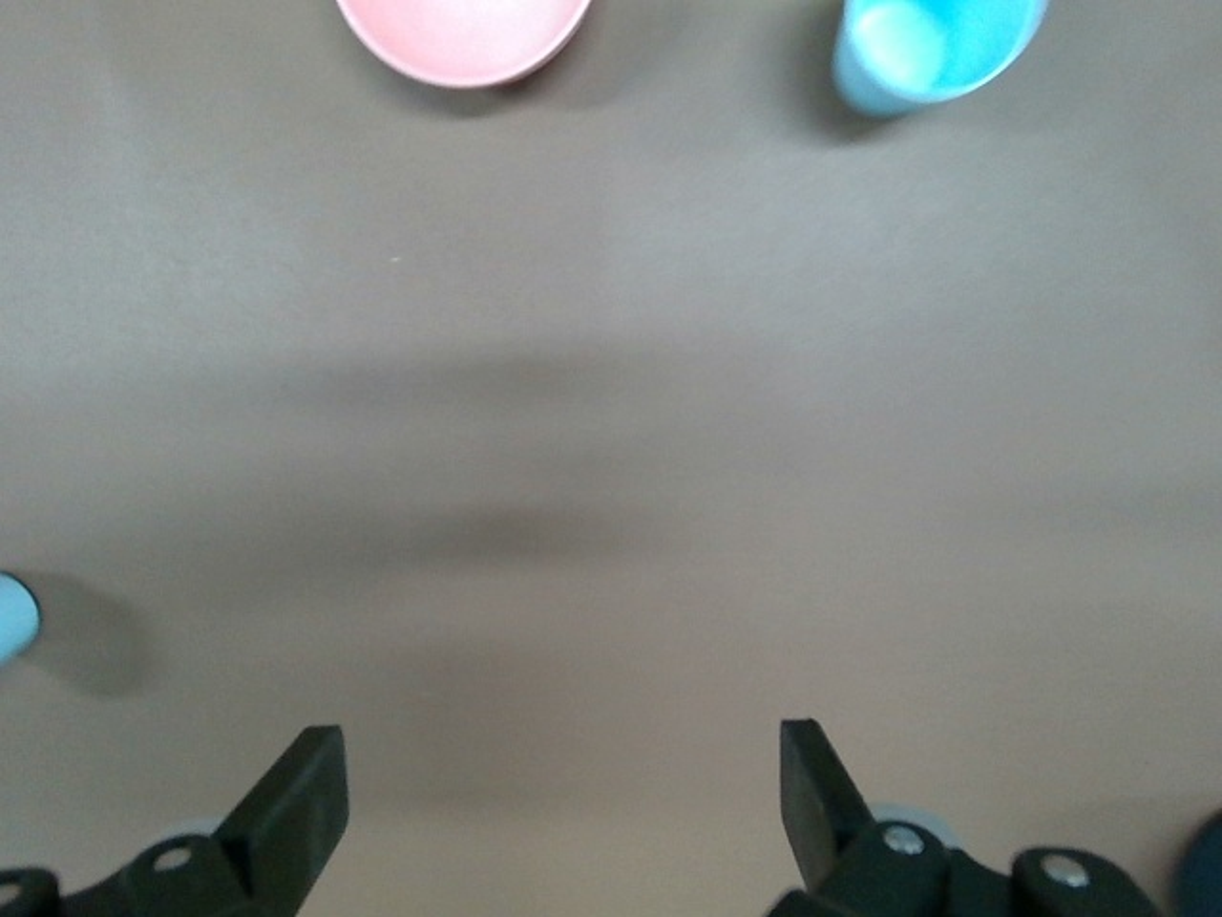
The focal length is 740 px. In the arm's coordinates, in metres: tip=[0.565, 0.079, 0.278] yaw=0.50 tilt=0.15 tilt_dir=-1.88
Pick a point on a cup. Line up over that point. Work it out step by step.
Cup: pixel (909, 56)
Spot straight below the gripper: (644, 458)
Gap right in the image ≈ 0.136 m
Gap up in the image ≈ 0.211 m
Image right, in the arm's axes = (cos(yaw), sin(yaw)) = (cos(0.50), sin(0.50)) = (0.878, 0.479)
Image up, in the arm's axes = (-sin(yaw), cos(yaw)) = (-0.479, 0.878)
Move = gap right × image right + gap up × image up = 0.136 × (0.878, 0.479) + 0.211 × (-0.479, 0.878) = (0.018, 0.250) m
Goal = tip + move = (0.565, 0.079) + (0.018, 0.250) = (0.583, 0.329) m
Distance to move = √(0.018² + 0.250²) = 0.251 m
Lined up before the move (within 0.02 m)? 0.251 ≥ 0.02, so no
